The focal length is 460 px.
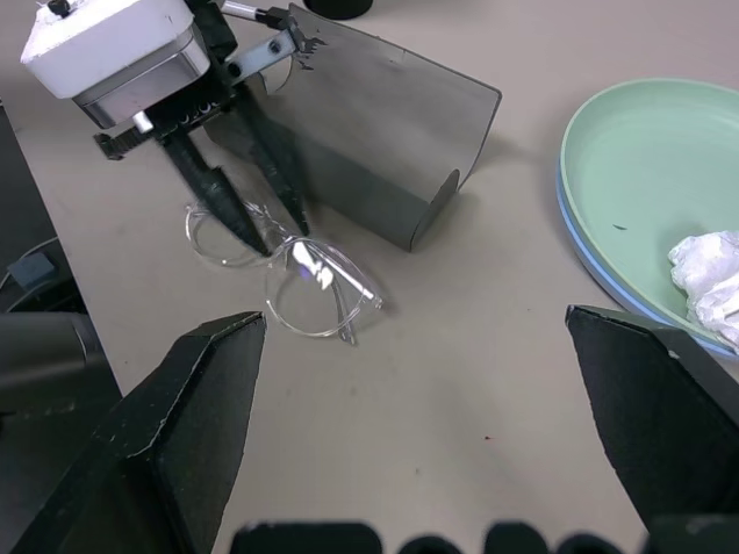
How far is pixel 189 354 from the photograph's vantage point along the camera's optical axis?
0.073 meters

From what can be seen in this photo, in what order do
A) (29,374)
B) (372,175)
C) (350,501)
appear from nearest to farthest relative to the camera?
1. (350,501)
2. (372,175)
3. (29,374)

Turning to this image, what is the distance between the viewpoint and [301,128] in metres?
0.250

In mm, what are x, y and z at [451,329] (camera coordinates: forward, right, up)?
(231, 41, -26)

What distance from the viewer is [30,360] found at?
0.360 metres

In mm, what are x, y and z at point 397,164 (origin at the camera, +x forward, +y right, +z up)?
(262, 16, 65)

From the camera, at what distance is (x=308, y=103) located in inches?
10.62

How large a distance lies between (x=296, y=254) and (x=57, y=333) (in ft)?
0.874

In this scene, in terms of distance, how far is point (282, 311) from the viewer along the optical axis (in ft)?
0.754

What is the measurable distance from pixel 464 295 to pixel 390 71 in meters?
0.139

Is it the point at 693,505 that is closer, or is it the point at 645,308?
the point at 693,505

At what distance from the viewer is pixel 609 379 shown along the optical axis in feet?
0.283

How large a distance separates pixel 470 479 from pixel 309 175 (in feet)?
0.562

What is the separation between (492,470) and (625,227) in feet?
0.511

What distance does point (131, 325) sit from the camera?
0.223 m

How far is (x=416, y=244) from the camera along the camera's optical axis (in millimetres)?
250

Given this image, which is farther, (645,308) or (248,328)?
(645,308)

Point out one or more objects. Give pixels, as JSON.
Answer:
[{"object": "grey case", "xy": [381, 144]}]
